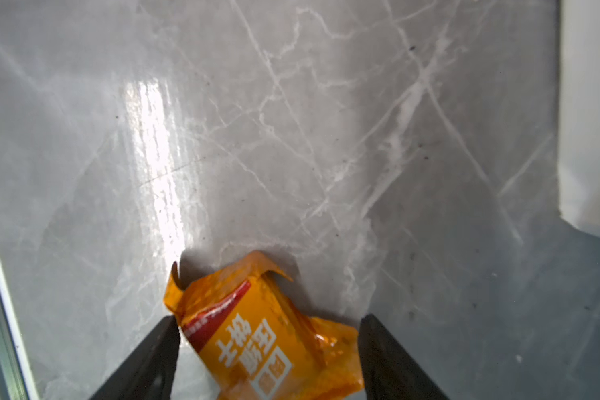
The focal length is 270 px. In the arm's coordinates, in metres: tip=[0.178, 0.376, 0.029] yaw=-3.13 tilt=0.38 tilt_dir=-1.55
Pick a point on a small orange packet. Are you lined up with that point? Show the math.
Small orange packet: pixel (267, 342)
Where the gripper would land: (264, 330)
Gap right in the picture: about 0.001 m
Gap up in the picture: about 0.000 m
Picture right, in the arm's axes = (cos(yaw), sin(yaw)) = (cos(-3.13), sin(-3.13)) = (-1.000, -0.012)
Picture up, in the arm's axes = (-sin(yaw), cos(yaw)) = (0.012, -1.000)
Move = gap right * picture right + gap up * picture up = 0.001 * (-1.000, -0.012) + 0.000 * (0.012, -1.000) = (-0.001, 0.000) m
Target = tip + move = (0.178, 0.376) + (-0.001, 0.000) = (0.177, 0.376) m
Length of the move = sqrt((-0.001)^2 + 0.000^2) = 0.001 m
Lined up (within 0.02 m)? 0.001 < 0.02, so yes
